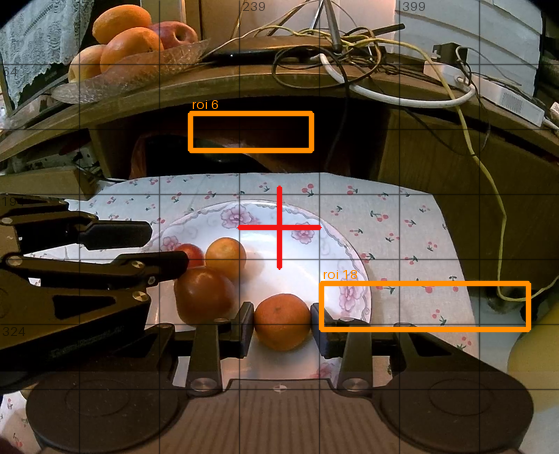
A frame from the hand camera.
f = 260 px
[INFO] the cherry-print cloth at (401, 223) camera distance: 23.3 cm
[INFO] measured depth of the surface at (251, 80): 21.4 cm
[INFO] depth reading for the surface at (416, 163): 25.0 cm
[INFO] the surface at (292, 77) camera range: 20.8 cm
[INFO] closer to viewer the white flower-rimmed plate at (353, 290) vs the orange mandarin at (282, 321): The orange mandarin
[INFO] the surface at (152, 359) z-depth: 6.3 cm
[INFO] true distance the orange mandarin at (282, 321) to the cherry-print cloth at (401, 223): 16.8 cm
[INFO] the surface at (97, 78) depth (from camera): 18.6 cm
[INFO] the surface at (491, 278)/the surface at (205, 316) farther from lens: The surface at (491, 278)
